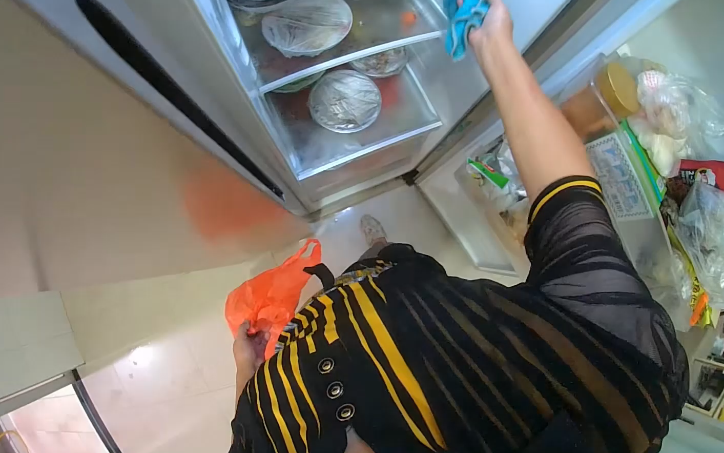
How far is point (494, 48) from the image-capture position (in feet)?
1.102

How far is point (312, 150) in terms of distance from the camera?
2.859 ft

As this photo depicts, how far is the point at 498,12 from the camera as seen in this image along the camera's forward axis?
32.5cm

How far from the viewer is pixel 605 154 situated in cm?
29.5

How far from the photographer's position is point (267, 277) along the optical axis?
0.823 metres

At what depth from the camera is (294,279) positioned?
2.708ft

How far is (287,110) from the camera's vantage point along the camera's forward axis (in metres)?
0.885

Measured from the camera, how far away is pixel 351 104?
30.90 inches

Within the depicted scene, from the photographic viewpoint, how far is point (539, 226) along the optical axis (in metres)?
0.299
